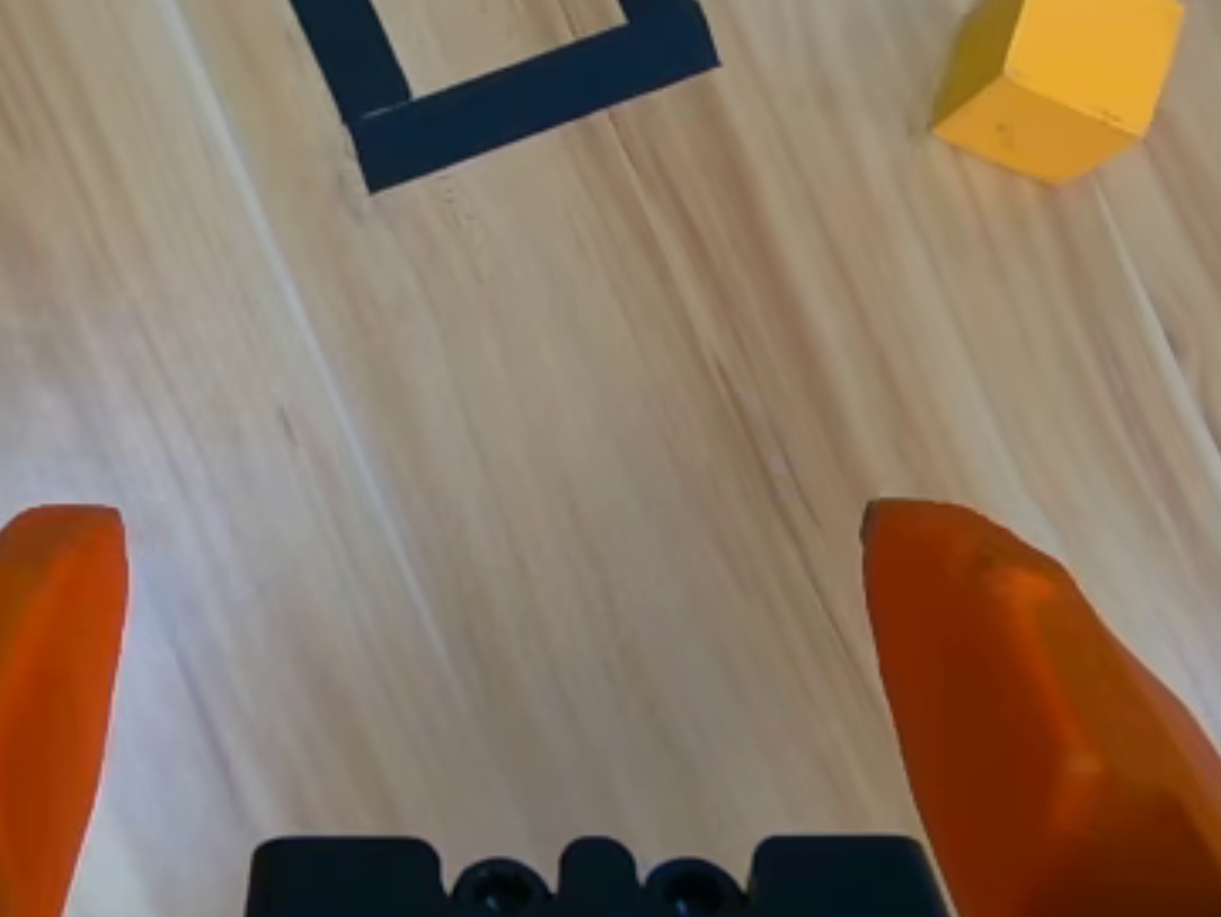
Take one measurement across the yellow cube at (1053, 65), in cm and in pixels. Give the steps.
True size: about 5.5 cm
Edge pixels: (960, 30), (1156, 105)
Size in the image = sqrt((1156 - 960)^2 + (105 - 30)^2) = 210 px
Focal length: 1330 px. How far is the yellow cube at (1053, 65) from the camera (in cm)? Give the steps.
Distance from the camera = focal length * true size / size in the image = 1330 * 5.5 / 210 = 34.8 cm
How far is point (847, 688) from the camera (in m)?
0.346
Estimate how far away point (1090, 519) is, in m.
0.356
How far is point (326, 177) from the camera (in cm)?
34.4
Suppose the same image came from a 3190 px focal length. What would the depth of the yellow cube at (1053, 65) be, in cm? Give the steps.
Distance from the camera = focal length * true size / size in the image = 3190 * 5.5 / 210 = 83.5 cm
